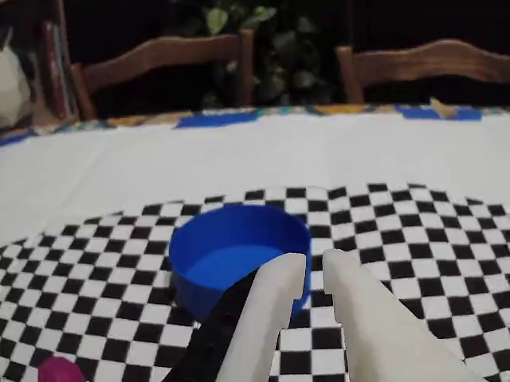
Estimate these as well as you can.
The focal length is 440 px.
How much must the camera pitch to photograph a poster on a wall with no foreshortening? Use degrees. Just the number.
31
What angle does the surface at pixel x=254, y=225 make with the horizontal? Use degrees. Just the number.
90
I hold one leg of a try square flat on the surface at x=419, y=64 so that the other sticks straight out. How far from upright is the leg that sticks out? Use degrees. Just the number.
88
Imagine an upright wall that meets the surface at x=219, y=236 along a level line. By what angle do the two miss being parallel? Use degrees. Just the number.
2
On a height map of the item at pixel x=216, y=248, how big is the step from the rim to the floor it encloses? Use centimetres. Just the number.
3.7
